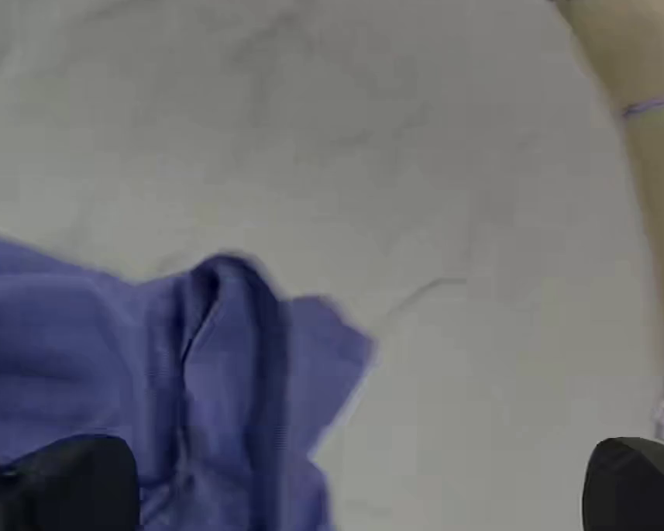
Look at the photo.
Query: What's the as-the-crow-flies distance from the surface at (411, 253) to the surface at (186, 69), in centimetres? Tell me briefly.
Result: Roughly 18.2 cm.
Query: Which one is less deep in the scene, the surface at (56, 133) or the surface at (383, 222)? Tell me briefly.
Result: The closer one is the surface at (56, 133).
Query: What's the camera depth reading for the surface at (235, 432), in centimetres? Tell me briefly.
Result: That's 17.8 cm.
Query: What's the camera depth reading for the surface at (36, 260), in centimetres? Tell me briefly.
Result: Looks like 14.5 cm.
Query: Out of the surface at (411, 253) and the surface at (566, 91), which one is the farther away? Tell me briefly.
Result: The surface at (566, 91) sits farther back.
